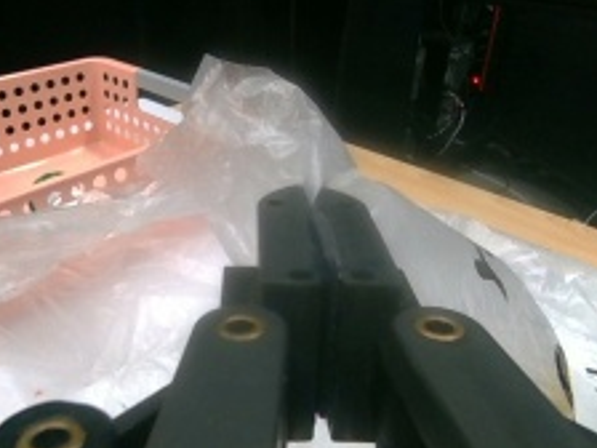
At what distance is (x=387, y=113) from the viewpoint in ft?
5.63

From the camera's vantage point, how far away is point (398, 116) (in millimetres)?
1755

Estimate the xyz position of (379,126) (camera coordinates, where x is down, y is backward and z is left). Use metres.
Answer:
(-0.286, -1.716, -0.235)

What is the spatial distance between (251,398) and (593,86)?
1.85 metres

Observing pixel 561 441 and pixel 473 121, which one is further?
pixel 473 121

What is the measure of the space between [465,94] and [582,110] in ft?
1.25

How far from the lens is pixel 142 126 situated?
1.672ft

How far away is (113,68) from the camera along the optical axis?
517 mm

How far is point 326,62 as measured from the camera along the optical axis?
153.9cm

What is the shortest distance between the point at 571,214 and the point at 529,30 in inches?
22.74

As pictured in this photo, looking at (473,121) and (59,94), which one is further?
(473,121)

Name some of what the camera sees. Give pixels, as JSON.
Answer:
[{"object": "crumpled clear plastic bag", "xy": [257, 150]}]

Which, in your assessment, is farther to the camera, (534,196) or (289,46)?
(534,196)

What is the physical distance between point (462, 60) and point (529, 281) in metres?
1.70

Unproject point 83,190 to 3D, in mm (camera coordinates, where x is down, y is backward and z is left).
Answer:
(-20, -338, 128)

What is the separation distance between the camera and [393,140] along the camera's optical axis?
1.78 m

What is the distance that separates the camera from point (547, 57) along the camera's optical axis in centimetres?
177.0

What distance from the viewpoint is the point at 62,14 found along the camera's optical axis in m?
1.24
